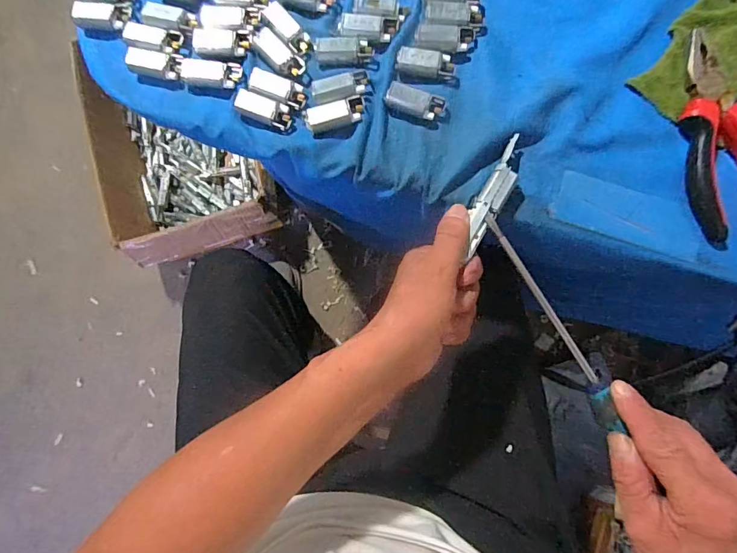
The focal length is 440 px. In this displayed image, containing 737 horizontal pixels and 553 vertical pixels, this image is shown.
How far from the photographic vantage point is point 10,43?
1075 millimetres

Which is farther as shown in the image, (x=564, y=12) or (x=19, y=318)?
(x=19, y=318)

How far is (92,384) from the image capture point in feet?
3.231

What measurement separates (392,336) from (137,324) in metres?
0.883

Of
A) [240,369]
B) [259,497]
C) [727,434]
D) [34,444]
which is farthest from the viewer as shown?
[34,444]

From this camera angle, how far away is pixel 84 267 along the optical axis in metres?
1.002

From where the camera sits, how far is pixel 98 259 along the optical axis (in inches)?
39.24

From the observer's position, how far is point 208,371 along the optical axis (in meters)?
0.481

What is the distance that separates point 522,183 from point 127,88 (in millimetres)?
336

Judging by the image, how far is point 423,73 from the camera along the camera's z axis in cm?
34.9

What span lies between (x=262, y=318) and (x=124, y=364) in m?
0.657

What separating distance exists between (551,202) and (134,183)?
0.904 m

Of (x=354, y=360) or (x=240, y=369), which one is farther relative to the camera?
(x=240, y=369)

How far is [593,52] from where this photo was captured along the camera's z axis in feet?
1.131

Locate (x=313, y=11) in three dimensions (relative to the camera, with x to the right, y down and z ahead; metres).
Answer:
(-0.045, -0.217, 0.358)

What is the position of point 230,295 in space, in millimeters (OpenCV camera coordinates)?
(-158, 22, 496)

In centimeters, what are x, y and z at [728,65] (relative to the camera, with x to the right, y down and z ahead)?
(27.8, -16.2, 33.5)

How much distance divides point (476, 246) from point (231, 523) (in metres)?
0.248

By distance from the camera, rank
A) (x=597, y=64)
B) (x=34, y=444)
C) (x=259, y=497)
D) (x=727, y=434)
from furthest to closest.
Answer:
(x=34, y=444) → (x=727, y=434) → (x=597, y=64) → (x=259, y=497)

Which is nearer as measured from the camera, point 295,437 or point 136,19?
point 295,437

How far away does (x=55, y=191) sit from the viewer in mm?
1038

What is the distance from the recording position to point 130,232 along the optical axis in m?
0.884

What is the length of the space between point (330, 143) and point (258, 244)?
68.3 centimetres
